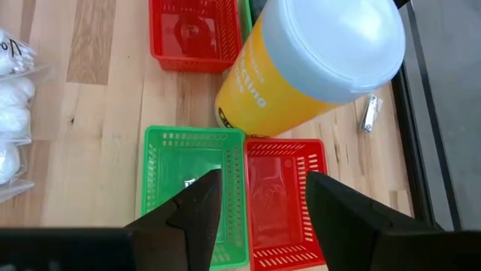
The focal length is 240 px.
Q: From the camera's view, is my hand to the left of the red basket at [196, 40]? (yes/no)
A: no
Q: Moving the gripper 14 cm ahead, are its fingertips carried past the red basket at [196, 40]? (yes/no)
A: no
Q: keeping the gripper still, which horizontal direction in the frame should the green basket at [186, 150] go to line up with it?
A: right
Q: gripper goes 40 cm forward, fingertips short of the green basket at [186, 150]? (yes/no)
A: no
